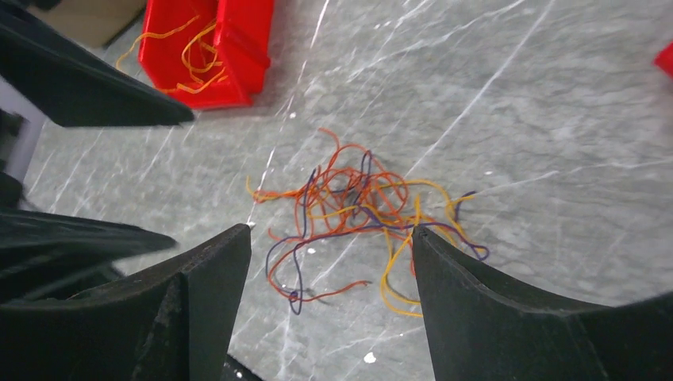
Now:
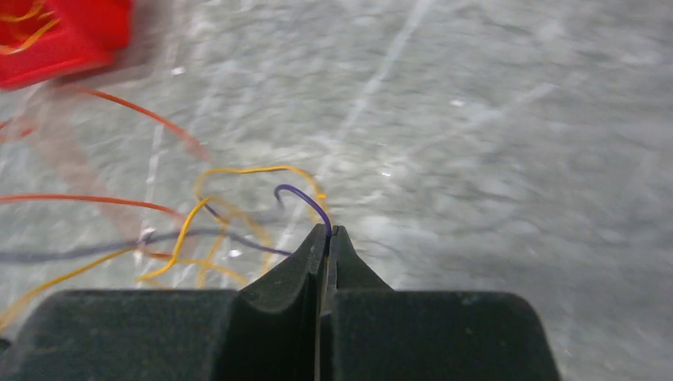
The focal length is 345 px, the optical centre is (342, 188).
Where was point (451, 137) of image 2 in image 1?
[480, 196]
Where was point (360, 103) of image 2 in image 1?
[420, 161]
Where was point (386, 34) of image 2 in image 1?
[445, 116]
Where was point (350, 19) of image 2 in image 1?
[421, 101]
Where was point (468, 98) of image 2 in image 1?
[497, 171]
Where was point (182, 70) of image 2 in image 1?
[294, 115]
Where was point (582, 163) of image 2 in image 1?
[572, 230]
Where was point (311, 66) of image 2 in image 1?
[388, 129]
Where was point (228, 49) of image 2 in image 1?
[331, 107]
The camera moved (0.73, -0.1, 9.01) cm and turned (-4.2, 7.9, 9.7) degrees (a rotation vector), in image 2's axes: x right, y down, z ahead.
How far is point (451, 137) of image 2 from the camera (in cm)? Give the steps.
In image 1: (480, 196)
Lens distortion: small
With the camera's turn undone = (480, 196) rotated by (4.2, -7.9, -9.7) degrees = (425, 152)
Shift in x = 425 - 451 = -26 px
Pixels from centre = 425 - 342 = 83 px
Depth = (focal length × move right - pixels from centre × move ahead) / shift = (345 × 0.73 - 83 × 9.01) / (-26) = (251.85 - 747.83) / (-26) = -495.98 / (-26) = 19.1 cm
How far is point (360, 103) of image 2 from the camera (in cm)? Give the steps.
In image 1: (420, 161)
Lens distortion: small
With the camera's turn undone = (420, 161) rotated by (4.2, -7.9, -9.7) degrees = (364, 128)
Shift in y = 128 - 103 = 25 px
Pixels from centre = 128 - 188 = -60 px
Depth = (focal length × move down - pixels from centre × move ahead) / shift = (345 × (-0.1) - (-60) × 9.01) / 25 = (-34.5 - (-540.6)) / 25 = 506.1 / 25 = 20.2 cm
